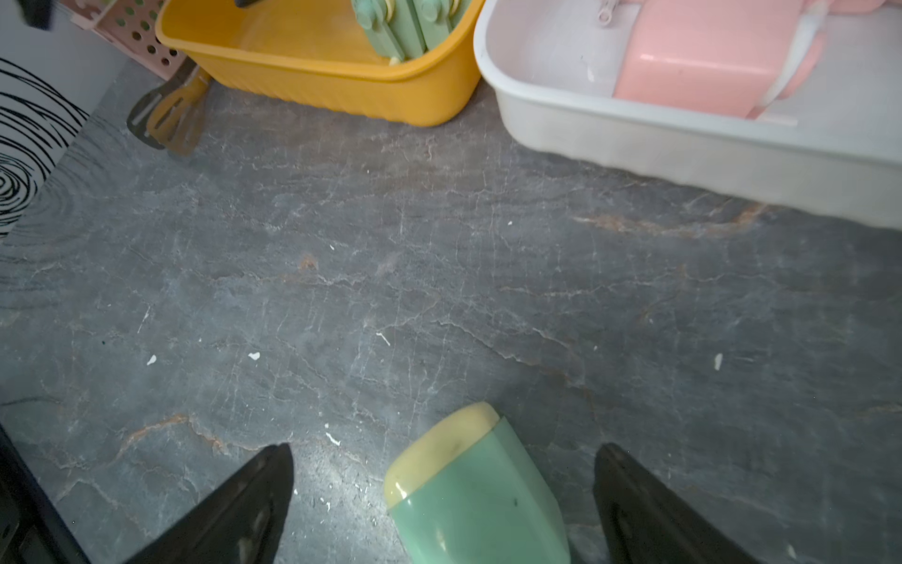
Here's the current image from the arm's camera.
In this wrist-cam shot, is the white storage box at pixel x=787, y=163 right of the fingers?
Yep.
How far must you still advance to be level with the white storage box at pixel x=787, y=163 (cm)?
~9 cm.
